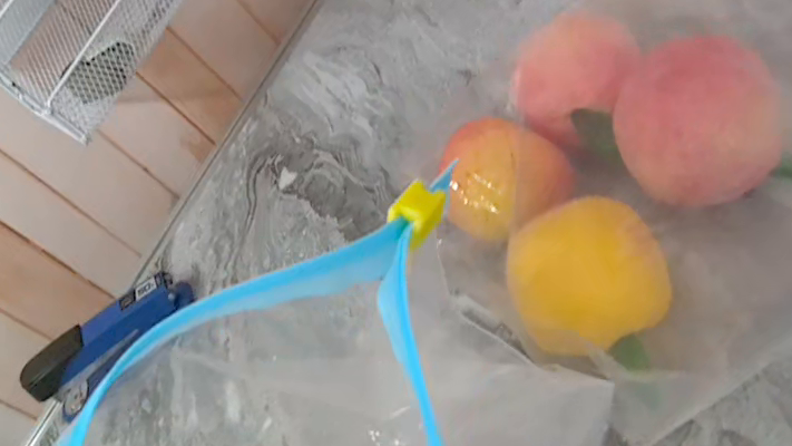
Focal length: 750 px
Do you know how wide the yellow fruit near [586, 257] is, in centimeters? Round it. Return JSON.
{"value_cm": 7}
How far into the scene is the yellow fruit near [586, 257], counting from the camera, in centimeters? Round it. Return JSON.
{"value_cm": 35}
